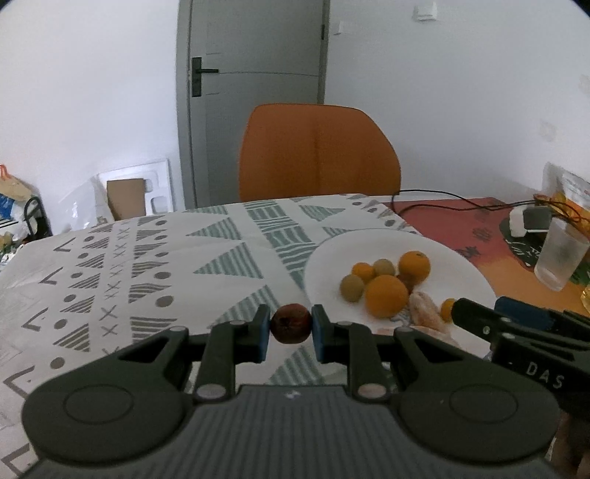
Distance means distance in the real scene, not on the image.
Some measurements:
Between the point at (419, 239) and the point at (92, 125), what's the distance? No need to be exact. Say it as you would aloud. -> One thousand six hundred ninety-four millimetres
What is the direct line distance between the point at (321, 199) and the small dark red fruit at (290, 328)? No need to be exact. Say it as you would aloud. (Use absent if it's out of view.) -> Three hundred ninety-one millimetres
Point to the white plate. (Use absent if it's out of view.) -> (468, 269)
